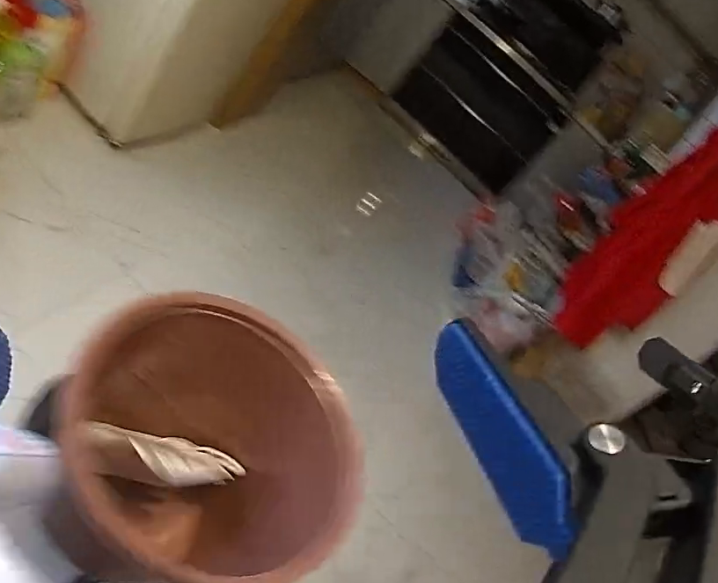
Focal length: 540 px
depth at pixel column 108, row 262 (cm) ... 126
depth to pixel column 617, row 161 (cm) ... 230
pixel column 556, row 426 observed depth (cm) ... 9
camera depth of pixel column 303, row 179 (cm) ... 208
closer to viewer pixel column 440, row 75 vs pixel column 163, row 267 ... pixel column 163, row 267
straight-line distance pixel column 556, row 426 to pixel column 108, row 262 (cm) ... 134
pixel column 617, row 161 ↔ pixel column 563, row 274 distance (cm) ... 58
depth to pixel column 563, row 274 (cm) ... 237
